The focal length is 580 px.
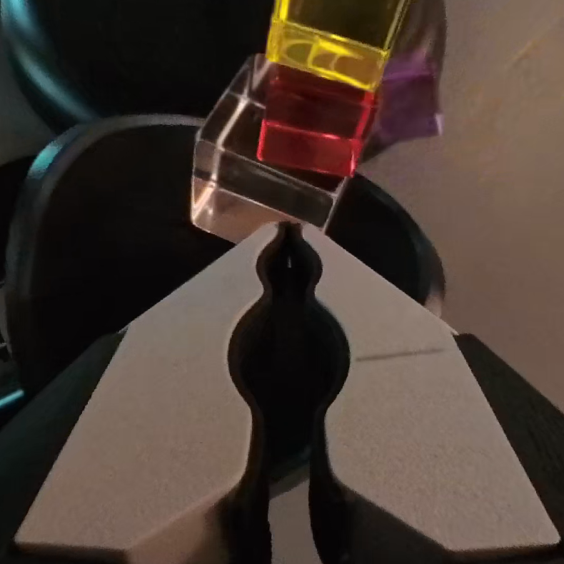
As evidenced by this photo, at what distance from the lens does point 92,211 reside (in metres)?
0.15

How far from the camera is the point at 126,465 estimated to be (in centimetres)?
7.5

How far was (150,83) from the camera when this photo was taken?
269 millimetres

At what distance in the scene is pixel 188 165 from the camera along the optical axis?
0.16 metres

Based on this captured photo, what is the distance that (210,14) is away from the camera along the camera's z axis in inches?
11.46

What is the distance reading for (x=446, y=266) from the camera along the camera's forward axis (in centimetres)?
26.7

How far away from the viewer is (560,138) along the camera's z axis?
308 mm

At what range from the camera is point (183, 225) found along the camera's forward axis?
16.1 cm

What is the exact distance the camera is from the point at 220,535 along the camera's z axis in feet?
0.23
